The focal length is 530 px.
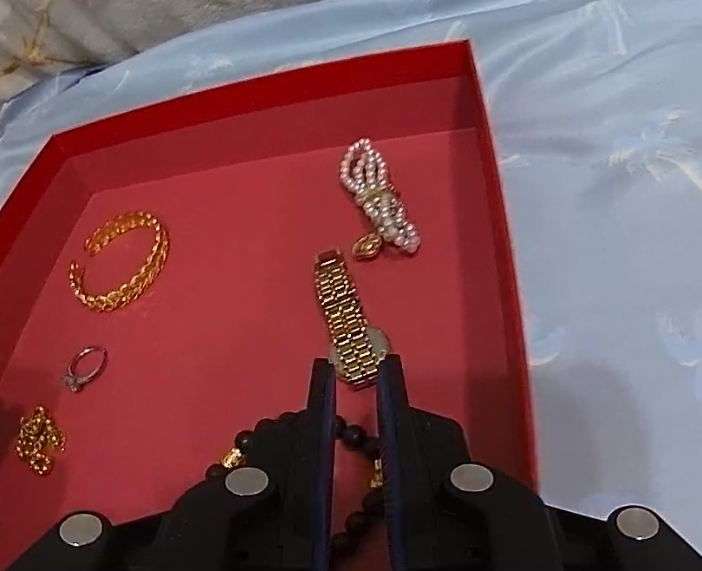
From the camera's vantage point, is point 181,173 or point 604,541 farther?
point 181,173

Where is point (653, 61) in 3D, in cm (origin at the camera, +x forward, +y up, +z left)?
(21.1, 10.5, -14.5)

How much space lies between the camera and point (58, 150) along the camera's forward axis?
27.9 cm

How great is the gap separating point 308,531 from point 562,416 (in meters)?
0.11

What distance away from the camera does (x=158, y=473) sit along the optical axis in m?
0.18

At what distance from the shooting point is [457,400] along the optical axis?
17.1 cm

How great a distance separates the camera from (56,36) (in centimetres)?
40.1

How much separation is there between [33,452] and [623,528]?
0.728 ft

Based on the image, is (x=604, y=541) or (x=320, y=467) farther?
(x=320, y=467)

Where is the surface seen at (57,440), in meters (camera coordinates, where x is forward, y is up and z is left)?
(0.197, -0.068, 0.124)

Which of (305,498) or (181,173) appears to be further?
(181,173)

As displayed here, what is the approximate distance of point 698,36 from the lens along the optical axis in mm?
210

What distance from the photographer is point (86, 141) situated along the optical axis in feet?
0.91

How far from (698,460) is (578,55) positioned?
7.44 inches

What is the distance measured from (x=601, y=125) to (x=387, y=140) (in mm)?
105

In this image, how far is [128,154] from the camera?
283 mm

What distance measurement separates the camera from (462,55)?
0.22m
